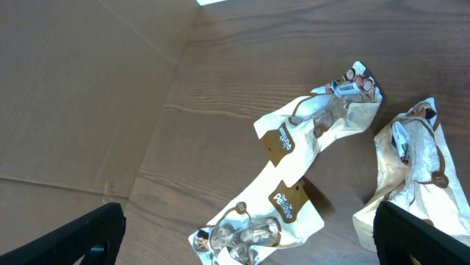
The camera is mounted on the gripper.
Q: How far should the hand move laterally to line up with the beige snack packet @ (327,115) in cm? No need to be exact. Format: JSON Use signs: + is right.
A: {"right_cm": 15}
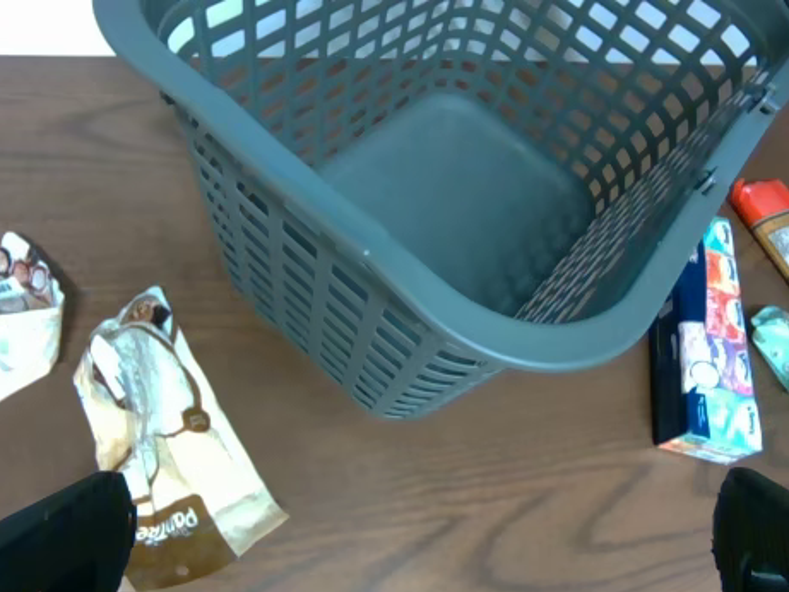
Q: How far should the hand move laterally to line up with the beige snack packet @ (165,437) in cm? No need to be exact. Format: JSON Count right as positive.
A: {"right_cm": -17}
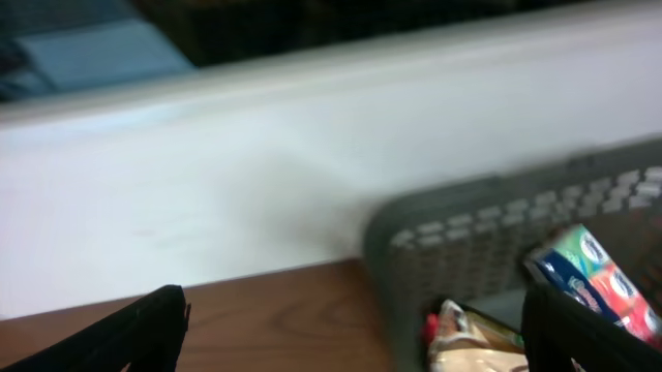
Q: How far should the hand move laterally to line up with the basket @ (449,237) in cm? No need to be exact. Format: JSON Positive means right.
A: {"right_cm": 14}
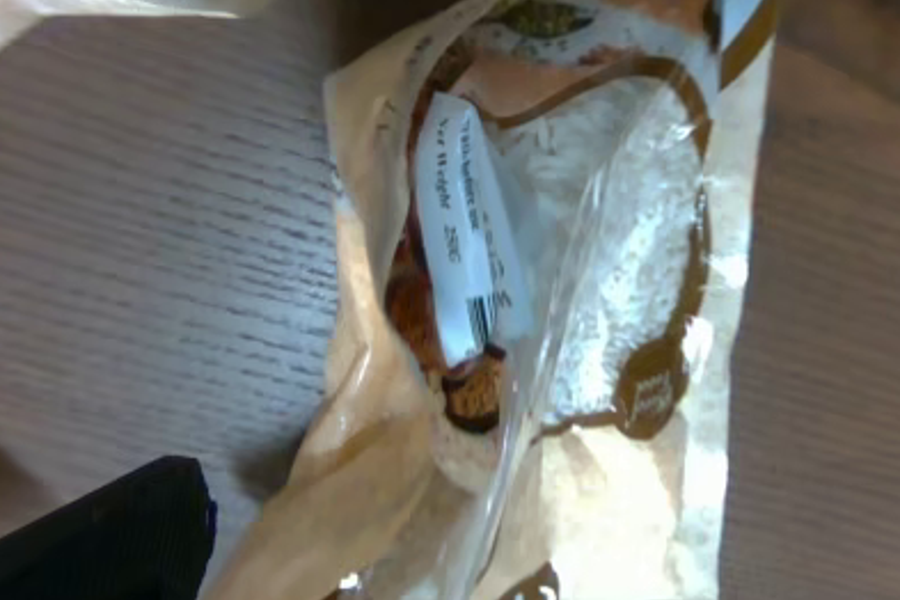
Q: How far should the hand move laterally to line up with the beige snack packet @ (493,516) in cm? No need to be exact. Format: JSON Count right as positive.
A: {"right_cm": -1}
